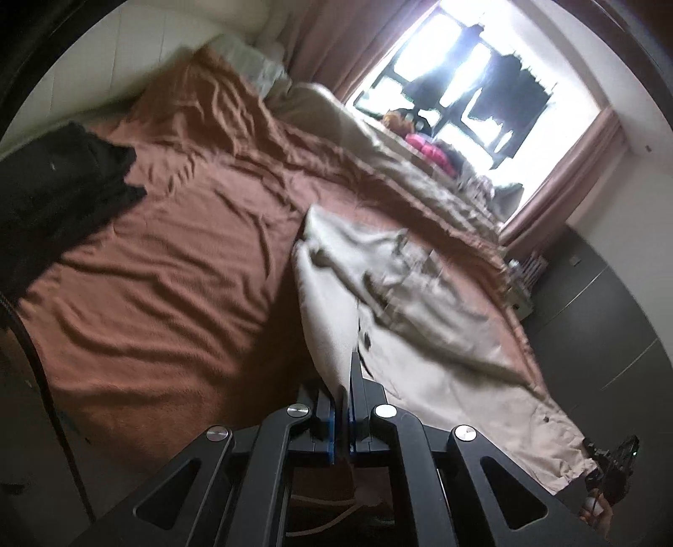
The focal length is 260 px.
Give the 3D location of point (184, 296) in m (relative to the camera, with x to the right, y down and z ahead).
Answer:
(-0.184, 0.006, 0.272)

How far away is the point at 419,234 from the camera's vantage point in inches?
36.30

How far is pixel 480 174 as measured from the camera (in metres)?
1.721

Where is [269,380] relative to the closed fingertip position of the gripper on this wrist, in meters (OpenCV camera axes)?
(-0.075, 0.064, 0.138)

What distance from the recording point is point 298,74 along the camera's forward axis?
3.822 feet

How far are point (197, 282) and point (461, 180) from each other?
76.12 inches

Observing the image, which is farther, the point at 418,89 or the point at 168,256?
the point at 418,89

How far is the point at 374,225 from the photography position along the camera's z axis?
75.5 centimetres

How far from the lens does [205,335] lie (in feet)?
0.852

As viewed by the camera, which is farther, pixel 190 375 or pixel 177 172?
pixel 177 172

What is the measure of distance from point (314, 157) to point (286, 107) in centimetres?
34.8

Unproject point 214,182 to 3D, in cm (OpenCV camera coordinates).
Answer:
(-26.1, -23.1, 47.2)

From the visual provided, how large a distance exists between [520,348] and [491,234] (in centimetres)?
69.5

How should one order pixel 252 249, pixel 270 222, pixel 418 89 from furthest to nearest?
pixel 418 89 → pixel 270 222 → pixel 252 249

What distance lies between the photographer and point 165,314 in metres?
0.245

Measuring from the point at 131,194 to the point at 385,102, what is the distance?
7.875 feet

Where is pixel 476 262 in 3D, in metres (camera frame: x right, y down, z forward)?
(0.586, -0.122, 0.972)

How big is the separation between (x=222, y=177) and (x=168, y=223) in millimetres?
228

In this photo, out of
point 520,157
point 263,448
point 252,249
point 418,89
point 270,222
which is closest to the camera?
point 263,448

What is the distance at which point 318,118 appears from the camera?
92.8 centimetres

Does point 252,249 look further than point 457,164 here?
No

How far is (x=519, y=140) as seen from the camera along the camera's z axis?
1512mm

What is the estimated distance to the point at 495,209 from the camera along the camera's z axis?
6.231ft

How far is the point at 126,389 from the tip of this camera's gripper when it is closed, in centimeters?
20.1

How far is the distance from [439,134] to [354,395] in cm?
274.5

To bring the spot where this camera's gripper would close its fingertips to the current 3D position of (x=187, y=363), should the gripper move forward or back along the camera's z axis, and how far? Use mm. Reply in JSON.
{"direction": "forward", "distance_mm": 95}

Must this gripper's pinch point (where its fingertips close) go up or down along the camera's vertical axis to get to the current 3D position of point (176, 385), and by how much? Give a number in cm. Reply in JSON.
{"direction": "down", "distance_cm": 5.6}
